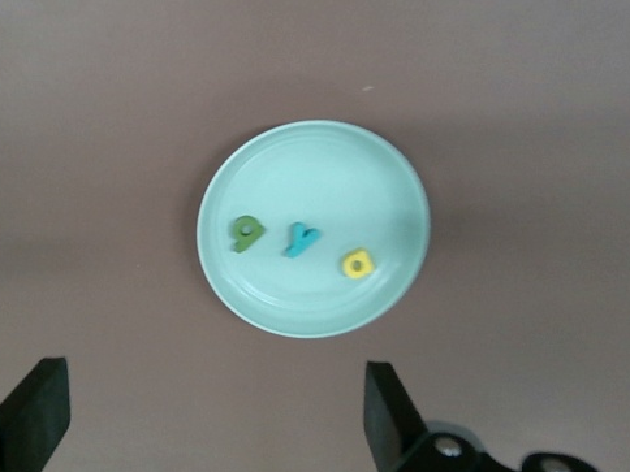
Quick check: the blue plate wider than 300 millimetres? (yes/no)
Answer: No.
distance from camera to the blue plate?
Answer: 437 millimetres.
